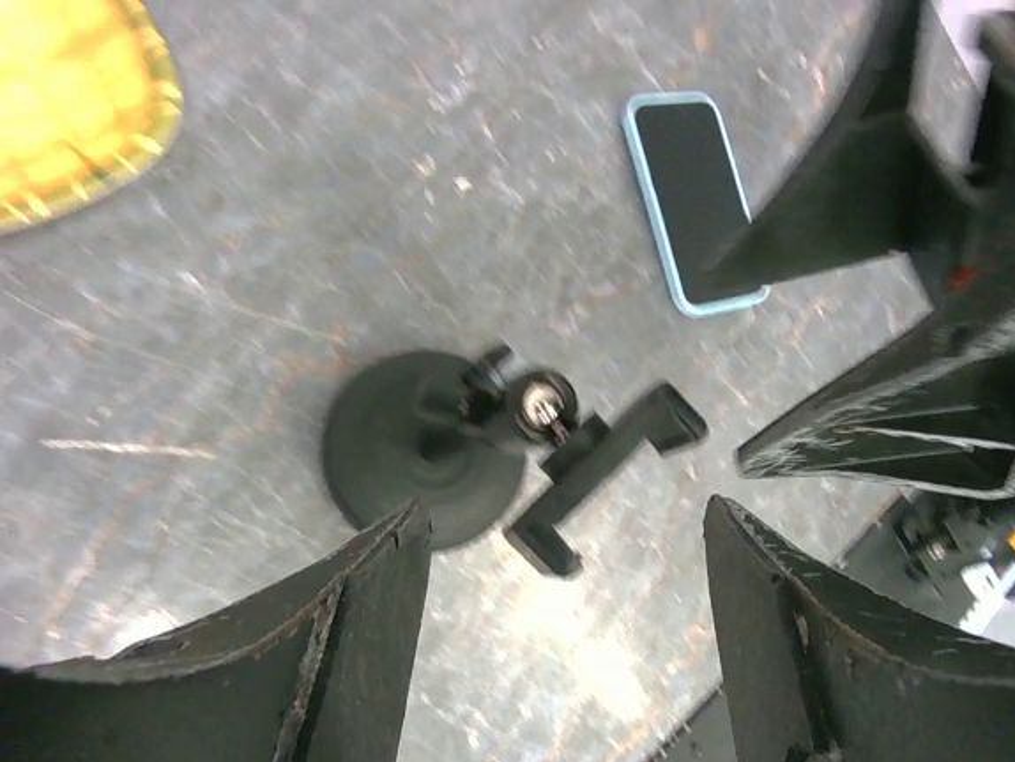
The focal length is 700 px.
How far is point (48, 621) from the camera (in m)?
0.311
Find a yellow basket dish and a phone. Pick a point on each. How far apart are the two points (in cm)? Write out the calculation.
Yellow basket dish: at (92, 98), depth ≈ 33.0 cm
Phone: at (674, 131), depth ≈ 47.5 cm
Gap across the image ≈ 30.4 cm
Depth gap = 47.5 − 33.0 = 14.5 cm
Total distance = √(gap across the image² + depth gap²) = √(30.4² + 14.5²) = 33.7 cm
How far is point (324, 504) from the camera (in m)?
0.364
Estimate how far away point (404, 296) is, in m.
0.395
